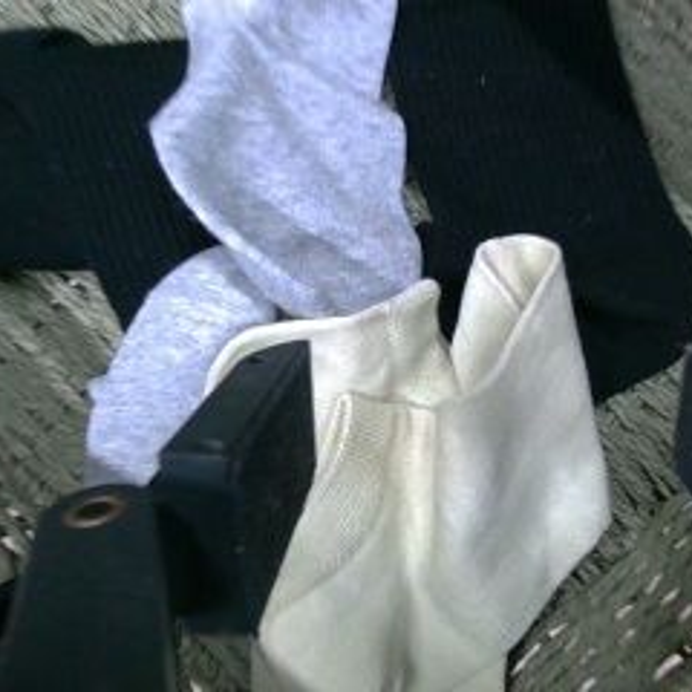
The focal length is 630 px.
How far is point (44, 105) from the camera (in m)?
0.185
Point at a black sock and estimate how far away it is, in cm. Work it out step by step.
Pixel: (529, 148)
Edges: (433, 223), (646, 152)
Size in the image = sqrt((646 - 433)^2 + (223 - 152)^2) = 225 px
Actual size: about 7.0 cm
Depth = focal length * actual size / size in the image = 630 * 7.0 / 225 = 19.6 cm
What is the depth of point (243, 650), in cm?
20.1
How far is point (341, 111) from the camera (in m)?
0.184
